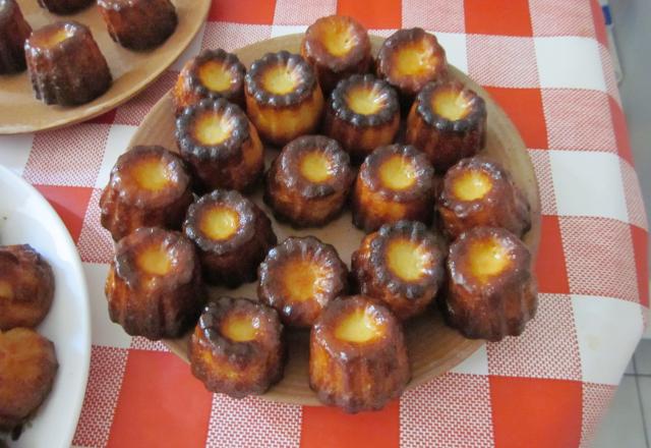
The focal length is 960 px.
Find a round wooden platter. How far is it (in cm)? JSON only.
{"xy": [346, 239], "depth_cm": 61.6}
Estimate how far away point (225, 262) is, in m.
0.571
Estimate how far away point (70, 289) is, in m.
0.585
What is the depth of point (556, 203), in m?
0.655
